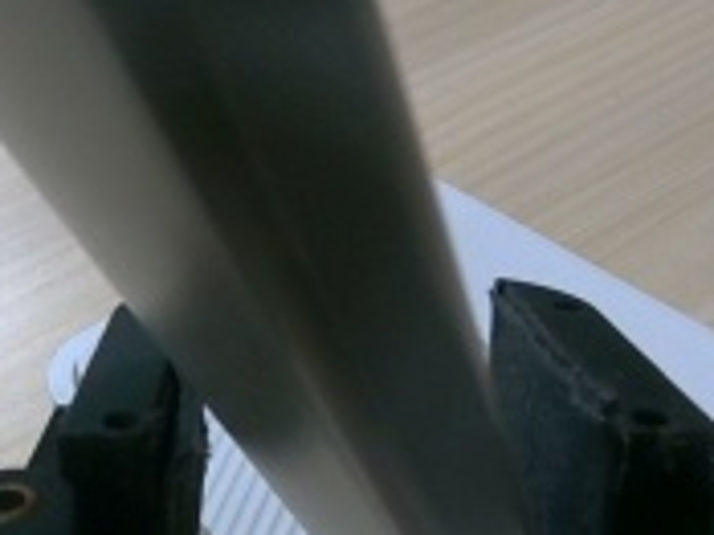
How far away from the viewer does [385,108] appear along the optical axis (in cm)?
4.1

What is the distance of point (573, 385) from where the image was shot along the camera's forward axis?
0.266 feet

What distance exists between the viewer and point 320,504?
0.069 metres

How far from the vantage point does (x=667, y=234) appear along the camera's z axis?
0.818ft

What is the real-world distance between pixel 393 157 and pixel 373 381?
0.014 meters

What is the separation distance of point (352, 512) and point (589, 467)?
0.079 ft

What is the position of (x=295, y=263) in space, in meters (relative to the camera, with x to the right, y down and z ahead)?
(-0.003, 0.000, 0.043)

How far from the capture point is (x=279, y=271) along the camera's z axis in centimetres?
4.3

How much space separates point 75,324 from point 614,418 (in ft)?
0.644

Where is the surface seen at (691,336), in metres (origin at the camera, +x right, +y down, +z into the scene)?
(0.073, 0.016, 0.203)

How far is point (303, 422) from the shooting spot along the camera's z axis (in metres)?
0.055

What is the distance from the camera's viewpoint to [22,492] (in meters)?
0.068

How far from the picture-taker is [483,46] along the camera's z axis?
0.339 m

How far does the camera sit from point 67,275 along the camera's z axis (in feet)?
0.856

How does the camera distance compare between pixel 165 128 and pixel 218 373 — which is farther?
pixel 218 373

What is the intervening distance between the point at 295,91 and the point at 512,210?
0.231 metres

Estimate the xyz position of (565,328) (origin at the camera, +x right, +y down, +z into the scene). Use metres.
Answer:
(0.021, 0.006, 0.092)

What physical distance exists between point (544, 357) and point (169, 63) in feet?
0.198
